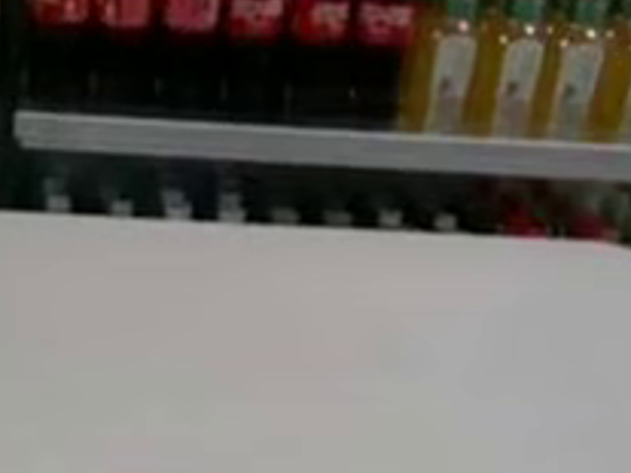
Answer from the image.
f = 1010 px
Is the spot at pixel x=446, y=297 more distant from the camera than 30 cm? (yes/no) Yes
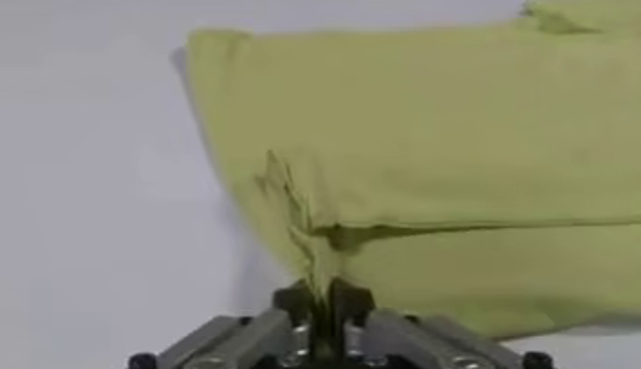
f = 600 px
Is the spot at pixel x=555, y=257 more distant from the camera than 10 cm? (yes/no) Yes
